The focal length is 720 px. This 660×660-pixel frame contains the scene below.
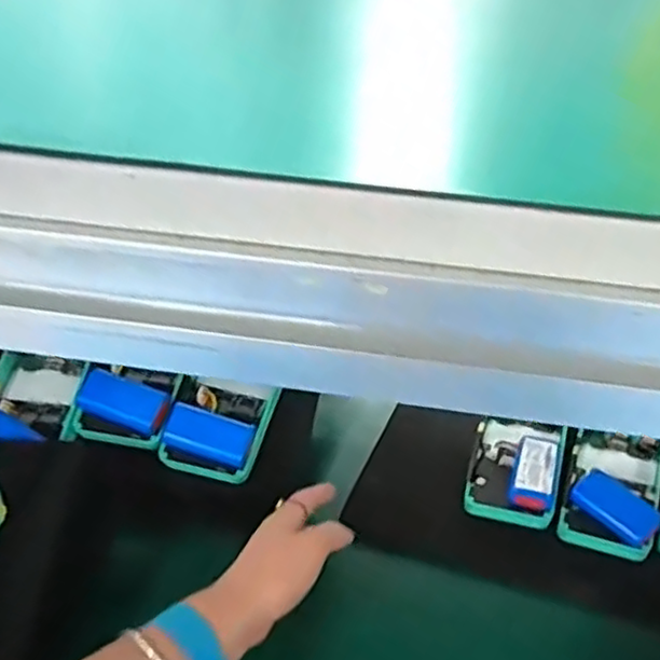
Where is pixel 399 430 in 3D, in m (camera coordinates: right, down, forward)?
(0.065, 0.094, 0.656)

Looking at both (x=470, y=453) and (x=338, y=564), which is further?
(x=470, y=453)

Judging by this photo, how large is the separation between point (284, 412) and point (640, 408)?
46.4 centimetres

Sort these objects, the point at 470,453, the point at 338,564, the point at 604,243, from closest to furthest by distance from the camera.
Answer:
1. the point at 604,243
2. the point at 338,564
3. the point at 470,453

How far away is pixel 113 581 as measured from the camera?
0.542 meters

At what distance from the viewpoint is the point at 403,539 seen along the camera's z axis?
0.562m

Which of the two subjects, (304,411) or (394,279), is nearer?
(394,279)

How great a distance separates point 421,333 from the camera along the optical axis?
17.9cm

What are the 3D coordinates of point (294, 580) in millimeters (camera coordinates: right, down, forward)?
(-22, 162, 450)

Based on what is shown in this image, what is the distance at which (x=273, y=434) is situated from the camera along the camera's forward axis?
24.64 inches

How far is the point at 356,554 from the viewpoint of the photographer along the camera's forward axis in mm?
553

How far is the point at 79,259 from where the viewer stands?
0.195m

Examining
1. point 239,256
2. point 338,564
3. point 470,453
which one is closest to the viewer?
point 239,256

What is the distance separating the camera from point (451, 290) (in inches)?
6.75

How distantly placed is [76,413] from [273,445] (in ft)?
0.525

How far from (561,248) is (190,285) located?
0.092 meters

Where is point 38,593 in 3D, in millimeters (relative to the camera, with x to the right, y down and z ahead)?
(-194, 178, 481)

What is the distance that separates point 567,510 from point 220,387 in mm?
308

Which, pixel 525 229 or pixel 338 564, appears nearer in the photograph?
pixel 525 229

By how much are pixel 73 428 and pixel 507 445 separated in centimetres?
35.9

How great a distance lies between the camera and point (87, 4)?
920 mm

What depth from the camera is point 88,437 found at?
1.957 feet
